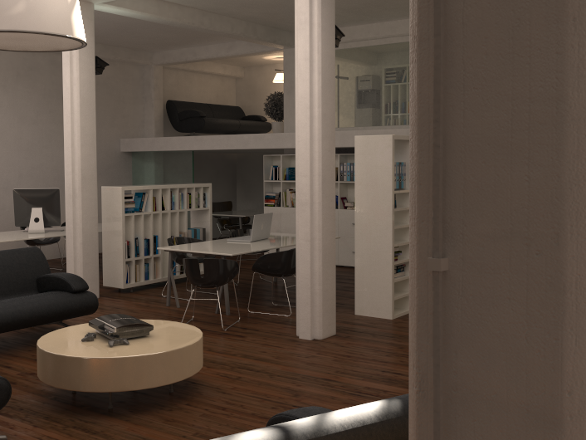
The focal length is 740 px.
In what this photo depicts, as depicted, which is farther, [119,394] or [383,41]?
[383,41]

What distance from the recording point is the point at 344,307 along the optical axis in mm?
11765

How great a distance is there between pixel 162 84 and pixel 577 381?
64.0 feet

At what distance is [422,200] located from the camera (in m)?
1.72

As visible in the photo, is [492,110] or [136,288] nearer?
[492,110]

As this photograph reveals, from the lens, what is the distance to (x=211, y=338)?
9.73m

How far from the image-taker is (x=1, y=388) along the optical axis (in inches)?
236

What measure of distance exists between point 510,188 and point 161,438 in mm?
5226

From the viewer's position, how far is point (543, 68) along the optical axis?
60.5 inches

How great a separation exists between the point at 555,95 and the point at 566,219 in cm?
26

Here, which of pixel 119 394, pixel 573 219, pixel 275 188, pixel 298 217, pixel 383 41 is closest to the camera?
pixel 573 219

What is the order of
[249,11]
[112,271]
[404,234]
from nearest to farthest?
[404,234] < [112,271] < [249,11]

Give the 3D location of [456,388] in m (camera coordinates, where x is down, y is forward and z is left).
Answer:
(0.38, 1.70, -0.37)

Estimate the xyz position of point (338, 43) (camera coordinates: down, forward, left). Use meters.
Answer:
(-2.37, 9.83, -0.61)

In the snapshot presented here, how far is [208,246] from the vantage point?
12078 mm

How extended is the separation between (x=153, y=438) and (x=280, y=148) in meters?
10.9

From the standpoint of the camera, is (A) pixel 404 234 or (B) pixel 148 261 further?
(B) pixel 148 261

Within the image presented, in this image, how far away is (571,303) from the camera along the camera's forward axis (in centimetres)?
155

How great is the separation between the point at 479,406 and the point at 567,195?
51 centimetres

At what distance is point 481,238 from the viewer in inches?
64.6

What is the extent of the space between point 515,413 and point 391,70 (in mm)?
14887

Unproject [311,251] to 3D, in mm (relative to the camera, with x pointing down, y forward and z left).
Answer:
(412, 9543, -241)

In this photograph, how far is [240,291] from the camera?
521 inches
